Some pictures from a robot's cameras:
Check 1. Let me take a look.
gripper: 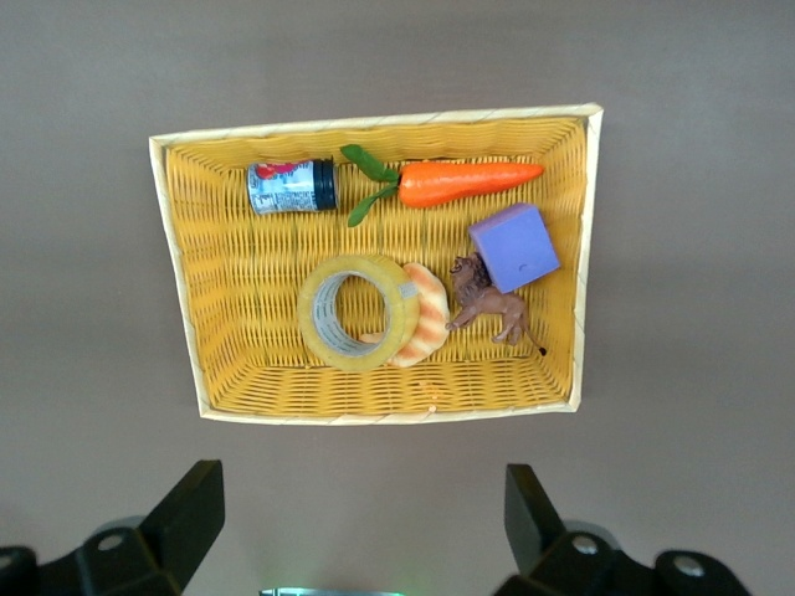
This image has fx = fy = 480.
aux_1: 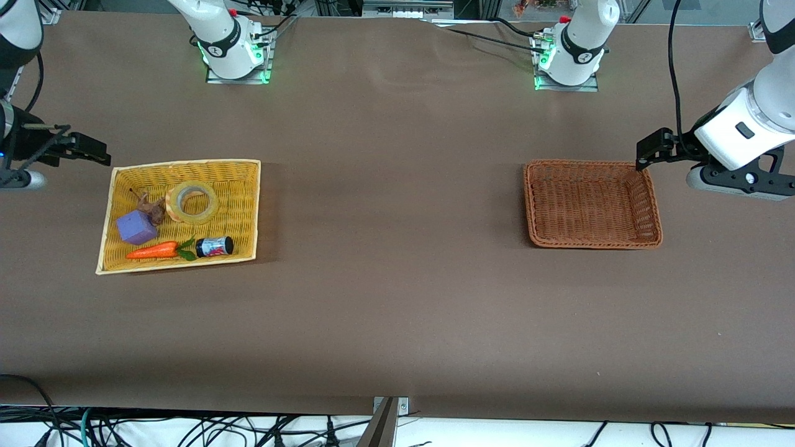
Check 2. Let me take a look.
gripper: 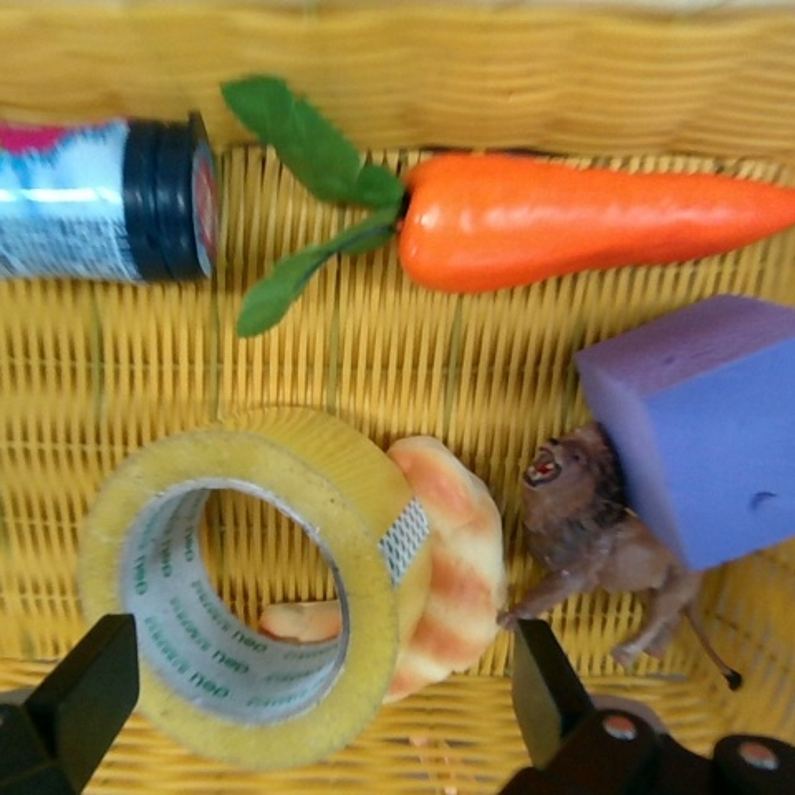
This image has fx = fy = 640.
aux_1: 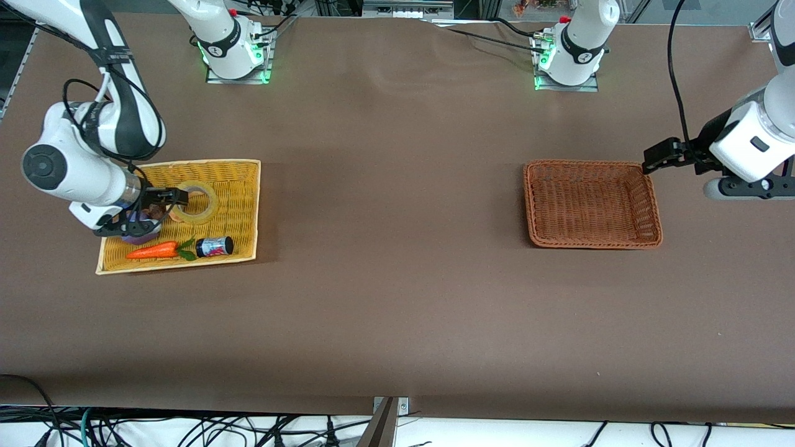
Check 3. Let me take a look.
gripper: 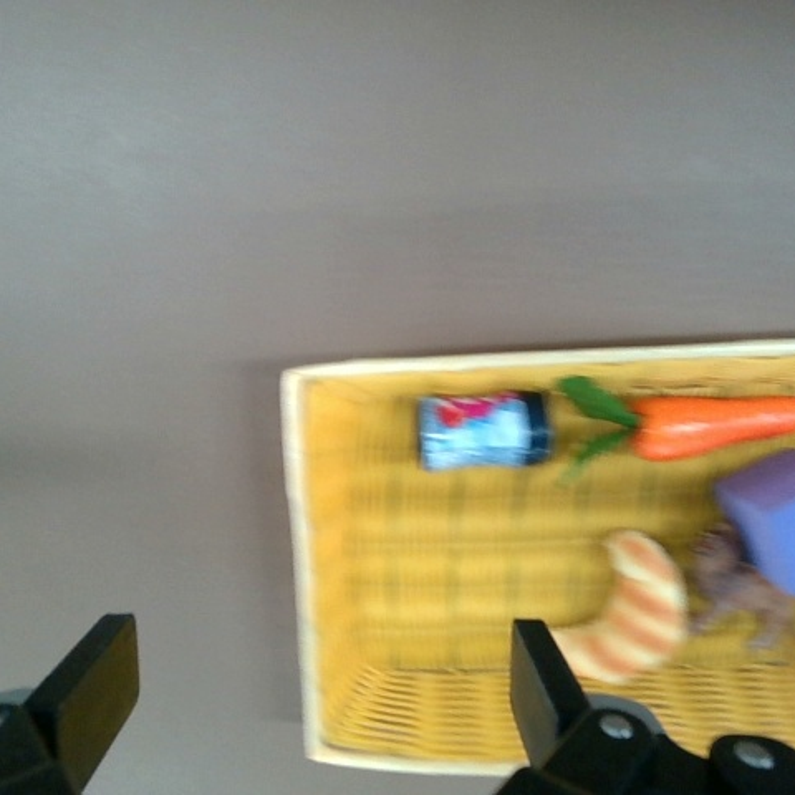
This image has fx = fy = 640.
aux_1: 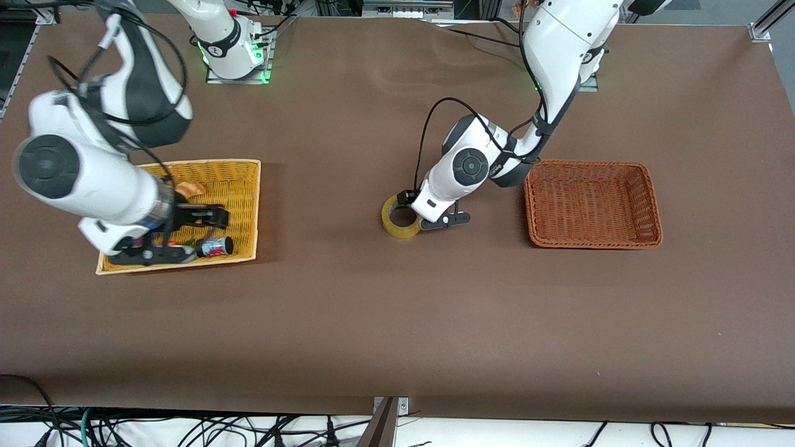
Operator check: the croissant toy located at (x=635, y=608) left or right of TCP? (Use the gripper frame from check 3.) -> right
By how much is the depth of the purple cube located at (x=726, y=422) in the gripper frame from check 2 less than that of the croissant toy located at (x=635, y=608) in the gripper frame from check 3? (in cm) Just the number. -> 25.2
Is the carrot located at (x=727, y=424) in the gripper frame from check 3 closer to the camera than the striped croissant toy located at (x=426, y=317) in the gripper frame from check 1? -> Yep
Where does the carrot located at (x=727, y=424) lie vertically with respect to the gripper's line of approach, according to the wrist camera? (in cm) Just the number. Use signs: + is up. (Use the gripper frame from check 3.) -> +1.6
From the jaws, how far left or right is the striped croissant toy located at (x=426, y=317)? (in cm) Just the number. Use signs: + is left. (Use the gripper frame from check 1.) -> -4.0
